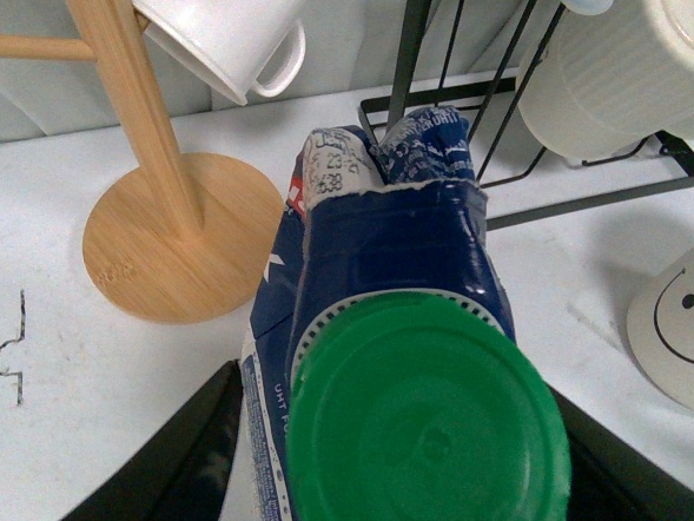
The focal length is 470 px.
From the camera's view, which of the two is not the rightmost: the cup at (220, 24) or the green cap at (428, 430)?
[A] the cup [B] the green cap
A

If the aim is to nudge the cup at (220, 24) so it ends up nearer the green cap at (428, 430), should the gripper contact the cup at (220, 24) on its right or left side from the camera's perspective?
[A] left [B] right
A

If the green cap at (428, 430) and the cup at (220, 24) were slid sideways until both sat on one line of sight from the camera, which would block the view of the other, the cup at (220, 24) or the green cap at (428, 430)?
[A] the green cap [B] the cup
A

